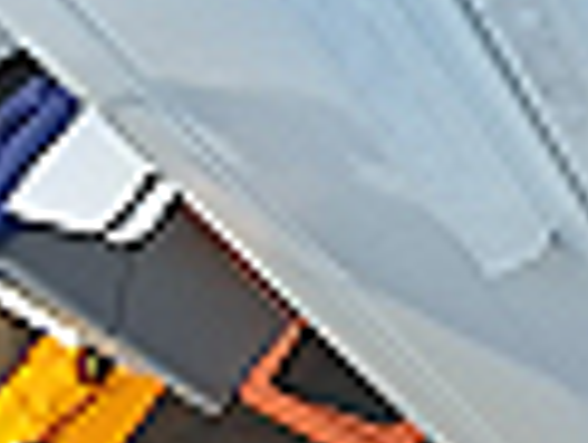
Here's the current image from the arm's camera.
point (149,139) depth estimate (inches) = 22.9
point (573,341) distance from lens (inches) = 17.2
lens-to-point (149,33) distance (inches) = 17.4
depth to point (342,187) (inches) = 17.9
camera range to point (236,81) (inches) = 16.7
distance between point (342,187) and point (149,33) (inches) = 4.9
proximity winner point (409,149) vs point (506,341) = point (409,149)
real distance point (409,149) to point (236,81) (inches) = 5.6
